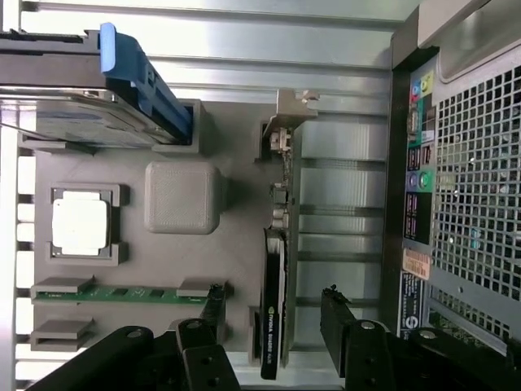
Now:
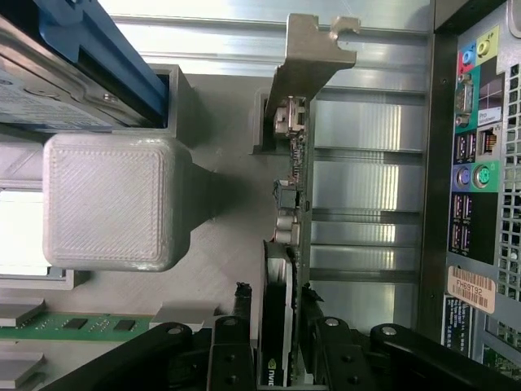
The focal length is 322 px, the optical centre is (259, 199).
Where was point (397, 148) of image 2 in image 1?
[367, 158]
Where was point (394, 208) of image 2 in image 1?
[364, 205]
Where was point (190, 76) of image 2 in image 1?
[206, 103]
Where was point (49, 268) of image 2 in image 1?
[100, 249]
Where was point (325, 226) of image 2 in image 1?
[310, 218]
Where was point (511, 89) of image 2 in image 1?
[439, 118]
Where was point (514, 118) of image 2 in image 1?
[440, 139]
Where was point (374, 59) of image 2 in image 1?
[348, 88]
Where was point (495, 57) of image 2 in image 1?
[431, 93]
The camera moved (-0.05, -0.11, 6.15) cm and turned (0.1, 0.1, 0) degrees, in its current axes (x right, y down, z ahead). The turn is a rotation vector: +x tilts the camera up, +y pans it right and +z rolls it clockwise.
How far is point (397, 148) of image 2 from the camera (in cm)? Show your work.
Same point in image 1: (367, 158)
Lens distortion: small
Corrected for the turn = (367, 158) rotated by (-0.1, -0.1, 0) degrees = (366, 159)
Disparity in x = 366 - 397 = -31 px
Pixels from centre = 366 - 259 = 107 px
Depth = (focal length * move right - pixels from centre * move ahead) / disparity = (322 * (-0.05) - 107 * 6.15) / (-31) = (-16.1 - 658.05) / (-31) = -674.15 / (-31) = 21.7 cm
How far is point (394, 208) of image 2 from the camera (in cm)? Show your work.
Same point in image 1: (364, 205)
Lens distortion: small
Corrected for the turn = (364, 205) rotated by (-0.1, -0.1, 0) degrees = (363, 206)
Disparity in x = 363 - 394 = -31 px
Pixels from centre = 363 - 259 = 104 px
Depth = (focal length * move right - pixels from centre * move ahead) / disparity = (322 * (-0.05) - 104 * 6.15) / (-31) = (-16.1 - 639.6) / (-31) = -655.7 / (-31) = 21.2 cm
